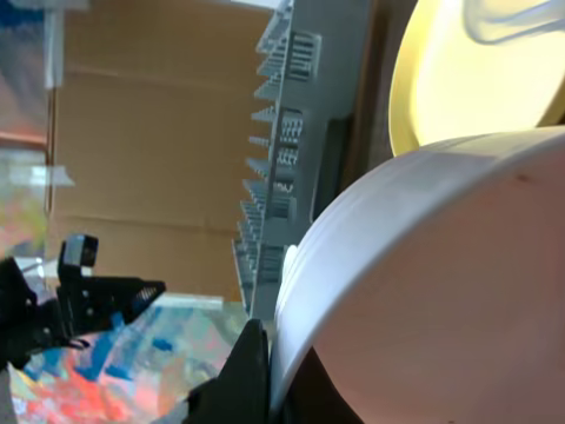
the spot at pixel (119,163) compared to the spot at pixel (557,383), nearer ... the spot at pixel (557,383)
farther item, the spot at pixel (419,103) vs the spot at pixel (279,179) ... the spot at pixel (279,179)
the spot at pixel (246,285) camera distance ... 0.698 metres
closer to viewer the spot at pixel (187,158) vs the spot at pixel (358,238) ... the spot at pixel (358,238)
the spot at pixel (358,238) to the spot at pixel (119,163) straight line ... 1.019 metres
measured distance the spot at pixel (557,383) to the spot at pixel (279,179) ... 0.415 metres
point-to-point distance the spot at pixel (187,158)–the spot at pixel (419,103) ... 0.782 metres
